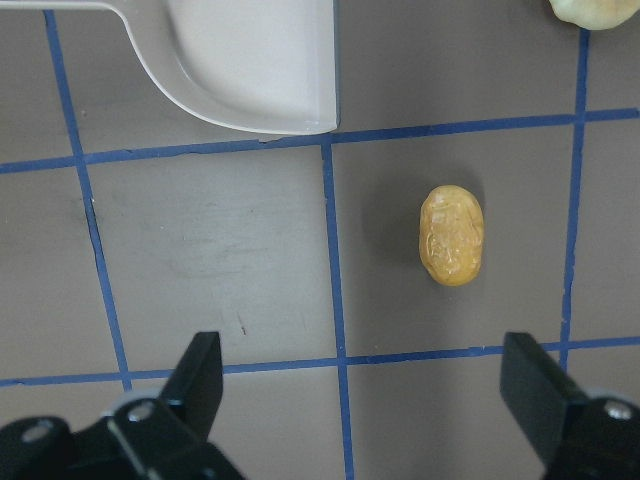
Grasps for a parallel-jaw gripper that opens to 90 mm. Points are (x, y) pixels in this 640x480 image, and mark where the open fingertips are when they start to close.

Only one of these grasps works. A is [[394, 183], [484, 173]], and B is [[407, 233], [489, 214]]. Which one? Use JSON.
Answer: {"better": "B", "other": "slips"}

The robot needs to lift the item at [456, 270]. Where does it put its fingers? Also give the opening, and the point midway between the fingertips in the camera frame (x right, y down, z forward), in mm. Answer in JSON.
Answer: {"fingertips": [[408, 232], [488, 235]], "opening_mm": 76, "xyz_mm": [118, -4, 436]}

